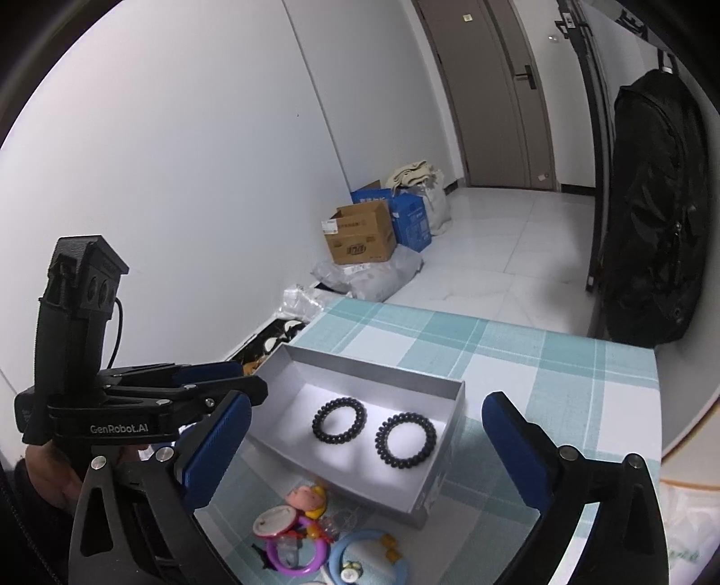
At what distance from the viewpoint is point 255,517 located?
7.03 inches

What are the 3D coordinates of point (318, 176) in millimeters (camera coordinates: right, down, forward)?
(-223, -622, 1154)

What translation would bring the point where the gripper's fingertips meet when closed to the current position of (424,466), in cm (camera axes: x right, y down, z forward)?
(4.3, 8.3, 5.9)

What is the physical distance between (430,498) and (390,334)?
21.0cm

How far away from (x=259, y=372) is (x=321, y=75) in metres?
1.44

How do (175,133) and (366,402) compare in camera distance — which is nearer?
(366,402)

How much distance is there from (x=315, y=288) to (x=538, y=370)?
1.05 meters

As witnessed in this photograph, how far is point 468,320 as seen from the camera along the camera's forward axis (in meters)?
0.32

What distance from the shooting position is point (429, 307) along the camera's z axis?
3.438 ft

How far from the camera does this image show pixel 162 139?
604mm

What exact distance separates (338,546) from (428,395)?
0.14 metres

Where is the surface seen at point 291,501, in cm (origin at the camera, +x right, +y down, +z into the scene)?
(-6.1, 15.2, 18.0)

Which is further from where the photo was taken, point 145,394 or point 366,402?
point 366,402

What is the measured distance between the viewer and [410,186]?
1.32 metres

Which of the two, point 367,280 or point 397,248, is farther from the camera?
point 397,248

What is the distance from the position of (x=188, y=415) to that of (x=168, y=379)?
86 millimetres

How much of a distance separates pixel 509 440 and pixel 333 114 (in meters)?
1.47

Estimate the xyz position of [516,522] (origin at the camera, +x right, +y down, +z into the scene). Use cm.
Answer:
(10.3, 14.5, 12.9)

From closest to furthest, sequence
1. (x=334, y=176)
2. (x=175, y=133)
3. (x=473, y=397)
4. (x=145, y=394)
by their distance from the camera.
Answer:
(x=145, y=394) → (x=473, y=397) → (x=175, y=133) → (x=334, y=176)

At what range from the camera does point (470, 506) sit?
154mm

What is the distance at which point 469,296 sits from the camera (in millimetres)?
1029

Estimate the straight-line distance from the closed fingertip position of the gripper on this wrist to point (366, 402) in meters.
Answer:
0.13

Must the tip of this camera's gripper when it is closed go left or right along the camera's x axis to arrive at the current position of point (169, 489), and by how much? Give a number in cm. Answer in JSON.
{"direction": "left", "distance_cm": 5.1}

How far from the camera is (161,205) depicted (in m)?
0.68

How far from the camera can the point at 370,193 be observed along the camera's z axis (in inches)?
49.91

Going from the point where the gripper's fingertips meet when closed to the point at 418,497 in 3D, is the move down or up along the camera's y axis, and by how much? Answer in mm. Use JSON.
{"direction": "down", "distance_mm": 61}

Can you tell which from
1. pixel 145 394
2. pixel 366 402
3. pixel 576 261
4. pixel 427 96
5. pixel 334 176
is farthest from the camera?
pixel 427 96
